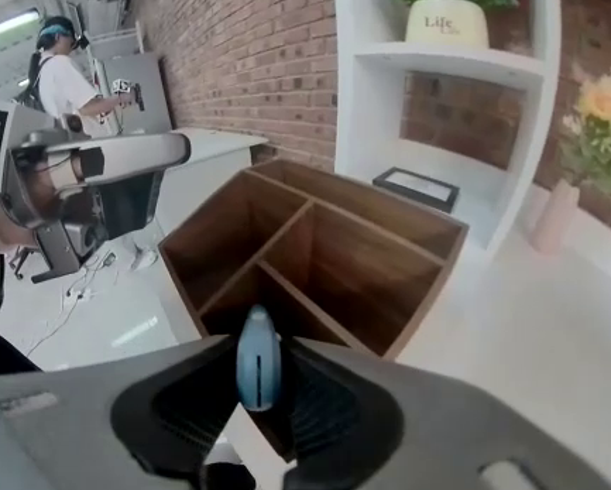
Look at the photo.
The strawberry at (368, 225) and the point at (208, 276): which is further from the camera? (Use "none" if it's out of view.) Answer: none
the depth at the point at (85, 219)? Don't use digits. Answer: Thirteen centimetres.
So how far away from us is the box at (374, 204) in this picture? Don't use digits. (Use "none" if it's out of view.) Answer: Eighteen centimetres.
